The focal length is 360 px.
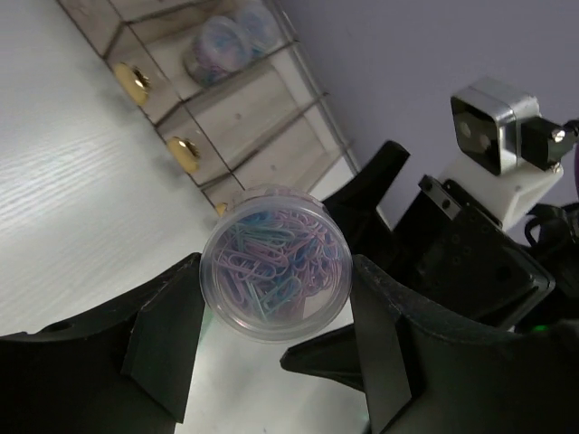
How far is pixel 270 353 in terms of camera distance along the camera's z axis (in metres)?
0.419

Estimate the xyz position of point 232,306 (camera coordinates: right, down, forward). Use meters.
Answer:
(-0.023, 0.033, 0.138)

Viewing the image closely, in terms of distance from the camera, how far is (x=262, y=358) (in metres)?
0.411

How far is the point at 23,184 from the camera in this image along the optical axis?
283 mm

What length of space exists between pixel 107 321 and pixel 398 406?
6.9 centimetres

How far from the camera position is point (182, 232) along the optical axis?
36.9 centimetres

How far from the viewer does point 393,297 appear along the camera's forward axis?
0.307 feet

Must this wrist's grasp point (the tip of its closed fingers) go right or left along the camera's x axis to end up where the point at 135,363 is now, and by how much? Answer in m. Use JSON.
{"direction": "left", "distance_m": 0.030}

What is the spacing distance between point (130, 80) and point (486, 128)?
0.296 m

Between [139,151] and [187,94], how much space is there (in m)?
0.093

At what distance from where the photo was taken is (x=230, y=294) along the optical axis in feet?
0.453

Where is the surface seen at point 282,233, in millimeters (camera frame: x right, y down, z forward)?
(-4, 4, 136)

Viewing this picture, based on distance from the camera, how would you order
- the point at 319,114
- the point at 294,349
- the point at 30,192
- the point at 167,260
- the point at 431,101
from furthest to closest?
1. the point at 319,114
2. the point at 431,101
3. the point at 167,260
4. the point at 30,192
5. the point at 294,349

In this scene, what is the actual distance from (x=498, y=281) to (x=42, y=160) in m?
0.342

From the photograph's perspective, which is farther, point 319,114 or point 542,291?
point 319,114

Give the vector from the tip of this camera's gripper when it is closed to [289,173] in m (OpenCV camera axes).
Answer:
(0.003, -0.084, 0.341)

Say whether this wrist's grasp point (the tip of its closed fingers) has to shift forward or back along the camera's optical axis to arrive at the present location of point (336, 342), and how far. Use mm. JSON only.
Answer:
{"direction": "forward", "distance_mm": 21}

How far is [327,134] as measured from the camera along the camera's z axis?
0.564 meters

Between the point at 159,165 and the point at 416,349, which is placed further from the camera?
the point at 159,165

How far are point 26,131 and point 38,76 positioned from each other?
53 millimetres

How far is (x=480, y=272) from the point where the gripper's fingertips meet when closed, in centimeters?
10.0

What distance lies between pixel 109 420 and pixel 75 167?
11.65 inches

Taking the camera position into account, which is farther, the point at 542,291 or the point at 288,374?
the point at 288,374

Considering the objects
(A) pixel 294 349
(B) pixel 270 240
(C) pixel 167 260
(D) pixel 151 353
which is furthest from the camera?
(C) pixel 167 260

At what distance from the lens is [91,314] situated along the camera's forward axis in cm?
8.5

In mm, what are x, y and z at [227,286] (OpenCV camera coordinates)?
(-25, 25, 138)

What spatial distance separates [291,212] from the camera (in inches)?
5.31
